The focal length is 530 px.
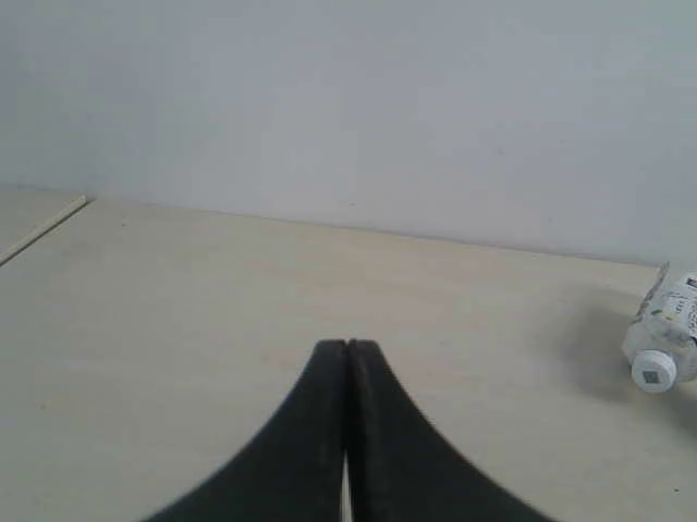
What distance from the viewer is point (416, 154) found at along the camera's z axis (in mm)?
634

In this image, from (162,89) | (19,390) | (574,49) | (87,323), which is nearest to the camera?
(19,390)

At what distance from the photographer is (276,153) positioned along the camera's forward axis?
65.6cm

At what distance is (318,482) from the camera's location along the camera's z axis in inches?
2.59

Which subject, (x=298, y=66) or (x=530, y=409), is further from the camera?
(x=298, y=66)

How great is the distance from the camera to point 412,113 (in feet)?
1.997

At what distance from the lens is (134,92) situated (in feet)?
2.095

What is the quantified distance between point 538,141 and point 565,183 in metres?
0.064

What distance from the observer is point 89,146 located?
684 mm

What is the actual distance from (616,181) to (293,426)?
63.7 cm

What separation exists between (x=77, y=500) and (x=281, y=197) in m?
0.424

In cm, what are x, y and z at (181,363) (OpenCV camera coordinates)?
(-13.5, 10.4, 44.0)

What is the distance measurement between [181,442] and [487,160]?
443 millimetres

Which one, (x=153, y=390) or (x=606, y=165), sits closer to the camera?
(x=153, y=390)

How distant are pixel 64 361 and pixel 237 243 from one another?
24.4cm

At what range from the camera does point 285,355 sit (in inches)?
18.09

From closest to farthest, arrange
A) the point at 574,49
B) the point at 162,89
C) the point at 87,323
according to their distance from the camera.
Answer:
1. the point at 87,323
2. the point at 574,49
3. the point at 162,89

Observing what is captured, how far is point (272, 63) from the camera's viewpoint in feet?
1.966

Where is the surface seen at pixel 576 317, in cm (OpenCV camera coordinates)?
(23.5, 8.2, 55.1)

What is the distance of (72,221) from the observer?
65.4 cm

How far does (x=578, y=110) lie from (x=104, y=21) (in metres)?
0.530

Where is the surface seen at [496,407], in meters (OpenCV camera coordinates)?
(0.117, 0.134, 0.423)

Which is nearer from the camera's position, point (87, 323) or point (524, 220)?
point (87, 323)
